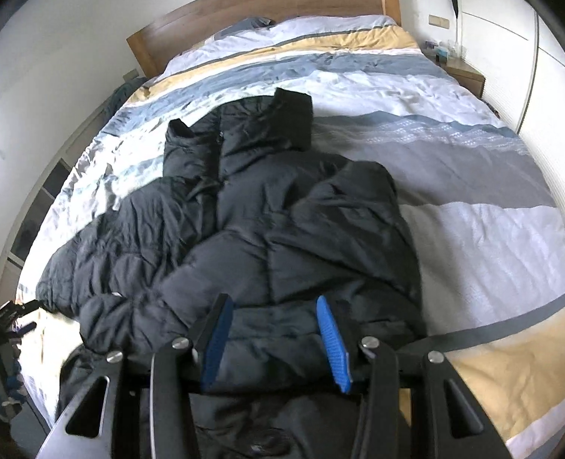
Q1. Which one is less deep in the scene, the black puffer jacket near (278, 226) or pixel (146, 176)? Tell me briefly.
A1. The black puffer jacket near (278, 226) is the nearer one.

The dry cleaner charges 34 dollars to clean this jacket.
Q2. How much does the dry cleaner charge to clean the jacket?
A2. The dry cleaner charges 34 dollars.

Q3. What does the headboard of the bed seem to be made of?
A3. Brown wood

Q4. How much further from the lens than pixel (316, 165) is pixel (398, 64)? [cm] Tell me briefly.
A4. Roughly 33.5 centimeters.

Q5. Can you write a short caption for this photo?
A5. A black puffer jacket lies spread out on a bed with striped bedding as a gripper reaches in.

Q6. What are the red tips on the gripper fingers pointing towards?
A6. The tips on the gripper fingers are blue, not red, and they point towards the jacket.

